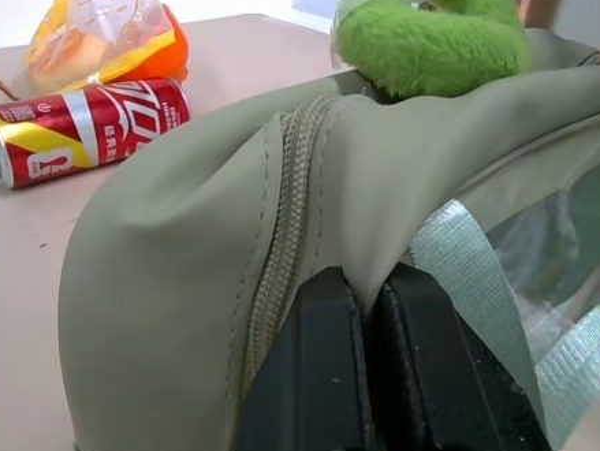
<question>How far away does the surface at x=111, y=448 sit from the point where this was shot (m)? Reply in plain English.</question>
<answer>The surface at x=111, y=448 sits about 0.123 m away.</answer>
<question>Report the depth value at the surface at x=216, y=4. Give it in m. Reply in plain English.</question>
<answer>Roughly 0.837 m.</answer>
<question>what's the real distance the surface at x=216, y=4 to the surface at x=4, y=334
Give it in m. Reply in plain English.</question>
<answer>Straight line: 0.694 m.</answer>
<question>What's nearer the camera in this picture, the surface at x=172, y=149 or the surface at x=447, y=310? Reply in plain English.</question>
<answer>the surface at x=447, y=310</answer>
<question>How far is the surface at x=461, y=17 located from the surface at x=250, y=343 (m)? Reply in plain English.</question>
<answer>It's about 0.103 m.</answer>
